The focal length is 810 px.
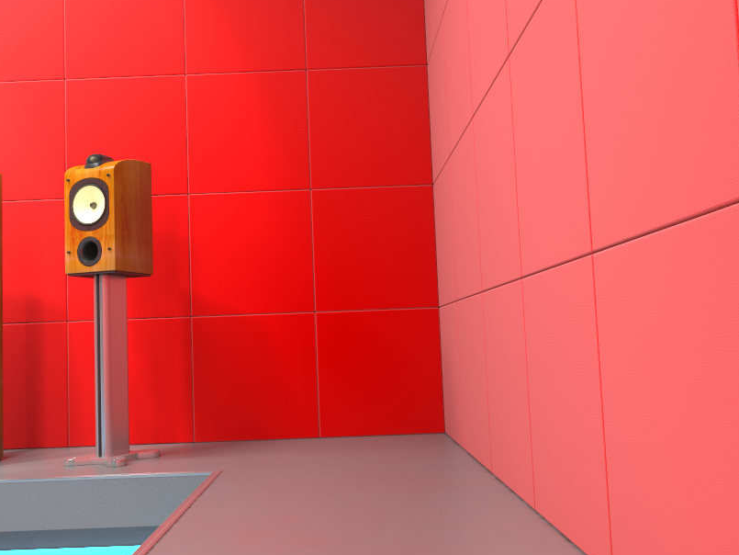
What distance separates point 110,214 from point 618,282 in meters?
1.96

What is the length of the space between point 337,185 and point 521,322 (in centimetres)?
164

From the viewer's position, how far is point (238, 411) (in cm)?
323

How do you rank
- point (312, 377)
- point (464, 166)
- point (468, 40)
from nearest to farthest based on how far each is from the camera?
point (468, 40) < point (464, 166) < point (312, 377)

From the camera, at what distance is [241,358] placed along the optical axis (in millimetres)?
3245

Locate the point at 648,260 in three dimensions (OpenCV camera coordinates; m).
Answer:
(0.36, -0.02, 1.07)

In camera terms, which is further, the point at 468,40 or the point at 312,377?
the point at 312,377

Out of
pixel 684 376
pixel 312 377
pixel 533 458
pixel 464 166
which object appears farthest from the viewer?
pixel 312 377

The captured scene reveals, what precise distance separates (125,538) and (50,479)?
347 mm

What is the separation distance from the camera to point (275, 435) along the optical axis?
3.23 m

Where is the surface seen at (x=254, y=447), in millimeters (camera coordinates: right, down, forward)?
(-424, 628, 2990)

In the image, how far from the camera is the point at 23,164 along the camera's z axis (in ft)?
10.7

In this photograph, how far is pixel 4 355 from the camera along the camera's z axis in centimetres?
321

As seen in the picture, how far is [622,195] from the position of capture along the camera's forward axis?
1.15 metres

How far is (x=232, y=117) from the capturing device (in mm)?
3321

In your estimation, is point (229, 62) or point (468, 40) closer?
point (468, 40)

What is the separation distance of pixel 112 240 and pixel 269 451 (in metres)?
0.91

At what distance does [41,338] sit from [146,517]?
1.14m

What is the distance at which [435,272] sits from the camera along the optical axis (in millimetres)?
3300

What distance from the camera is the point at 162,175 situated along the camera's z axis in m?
3.29

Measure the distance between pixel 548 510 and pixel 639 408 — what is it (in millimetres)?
595

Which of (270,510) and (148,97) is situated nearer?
(270,510)

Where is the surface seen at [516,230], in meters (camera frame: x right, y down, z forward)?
(0.33, -0.11, 1.83)
